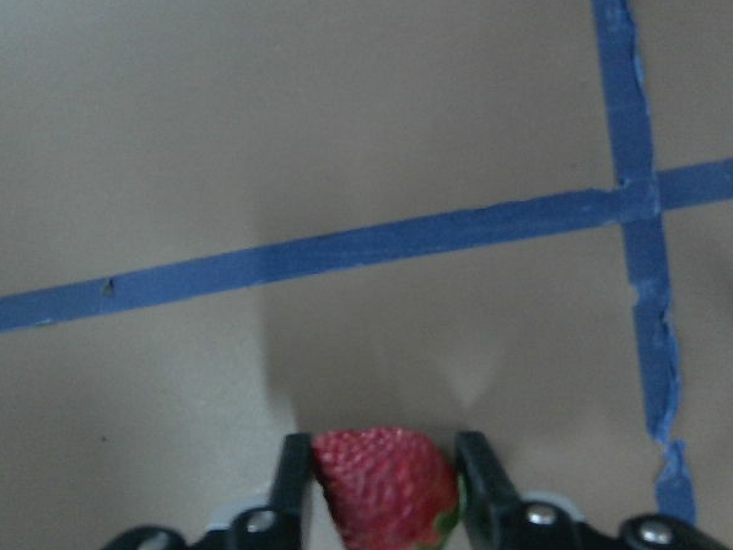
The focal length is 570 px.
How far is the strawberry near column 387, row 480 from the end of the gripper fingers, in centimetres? 2.7 cm
